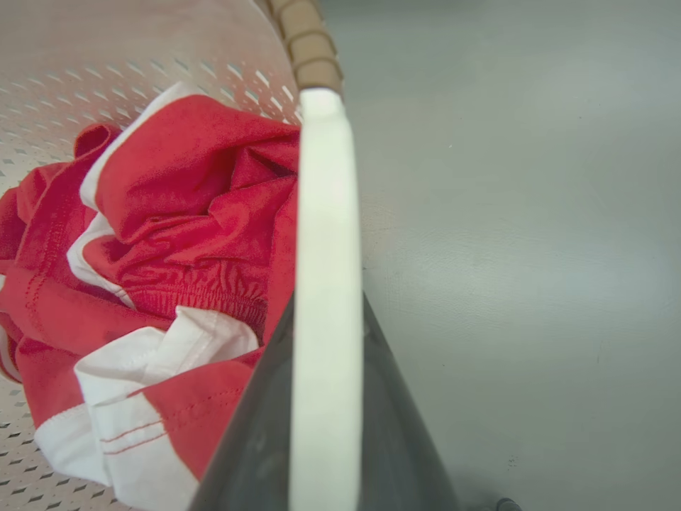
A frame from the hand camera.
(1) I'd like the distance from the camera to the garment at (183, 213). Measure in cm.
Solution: 17.7
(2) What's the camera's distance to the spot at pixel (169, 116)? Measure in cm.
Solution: 15.8
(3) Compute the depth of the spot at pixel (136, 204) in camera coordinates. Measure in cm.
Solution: 16.2
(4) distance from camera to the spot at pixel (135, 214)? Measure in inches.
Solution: 6.4
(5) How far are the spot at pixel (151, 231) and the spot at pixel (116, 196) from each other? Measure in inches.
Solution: 0.8
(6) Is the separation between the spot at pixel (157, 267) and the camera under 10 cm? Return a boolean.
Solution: False
